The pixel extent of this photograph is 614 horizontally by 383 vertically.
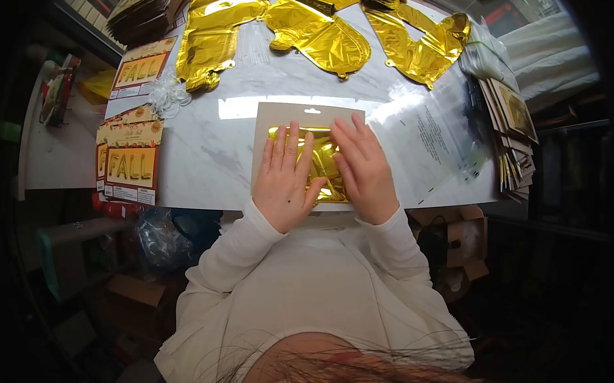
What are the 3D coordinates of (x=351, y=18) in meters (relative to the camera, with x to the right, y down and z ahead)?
(0.104, -0.395, 0.330)

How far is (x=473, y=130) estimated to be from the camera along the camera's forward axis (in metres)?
0.366

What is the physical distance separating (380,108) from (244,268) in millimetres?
379

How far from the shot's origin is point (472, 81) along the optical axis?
13.60 inches

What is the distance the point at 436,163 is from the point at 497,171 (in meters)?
0.278

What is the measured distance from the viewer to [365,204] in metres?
0.285

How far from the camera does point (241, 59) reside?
319 mm

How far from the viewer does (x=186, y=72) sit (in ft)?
0.997

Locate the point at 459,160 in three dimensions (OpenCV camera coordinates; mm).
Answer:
(351, -66, 364)

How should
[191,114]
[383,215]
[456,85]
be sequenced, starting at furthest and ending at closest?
[456,85]
[191,114]
[383,215]

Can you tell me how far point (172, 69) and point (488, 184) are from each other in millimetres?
816

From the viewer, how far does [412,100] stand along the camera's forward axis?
34.7 cm

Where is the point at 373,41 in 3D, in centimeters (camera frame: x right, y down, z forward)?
(14.7, -32.8, 33.7)

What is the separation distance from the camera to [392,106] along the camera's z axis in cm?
34.6

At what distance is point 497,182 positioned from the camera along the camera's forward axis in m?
0.393

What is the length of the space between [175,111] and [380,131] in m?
0.399

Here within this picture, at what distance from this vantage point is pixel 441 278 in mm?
756

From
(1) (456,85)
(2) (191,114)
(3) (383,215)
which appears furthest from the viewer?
(1) (456,85)

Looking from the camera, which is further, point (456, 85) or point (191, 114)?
point (456, 85)

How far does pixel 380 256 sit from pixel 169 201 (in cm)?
42.1

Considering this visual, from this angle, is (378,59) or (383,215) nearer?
(383,215)

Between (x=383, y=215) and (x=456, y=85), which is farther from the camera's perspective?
(x=456, y=85)

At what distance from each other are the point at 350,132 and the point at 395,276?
0.930 ft
